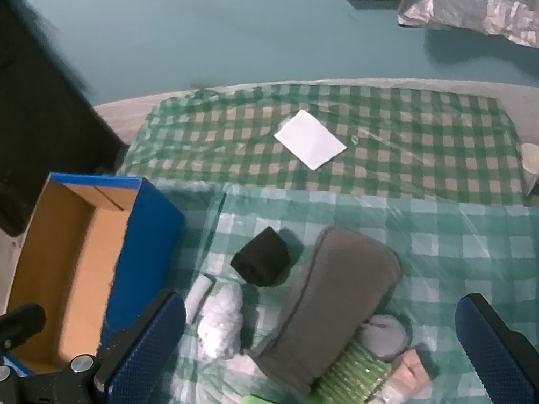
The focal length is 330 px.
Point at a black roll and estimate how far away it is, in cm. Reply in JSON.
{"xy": [263, 264], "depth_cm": 37.9}
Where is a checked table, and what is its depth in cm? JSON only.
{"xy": [488, 264], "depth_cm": 38.0}
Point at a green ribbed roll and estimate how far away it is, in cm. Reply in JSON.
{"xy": [357, 374], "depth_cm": 29.7}
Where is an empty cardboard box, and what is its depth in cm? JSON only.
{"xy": [64, 280], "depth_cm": 43.5}
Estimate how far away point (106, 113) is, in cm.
111.0
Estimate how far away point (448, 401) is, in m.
0.313
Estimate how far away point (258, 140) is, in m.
0.948
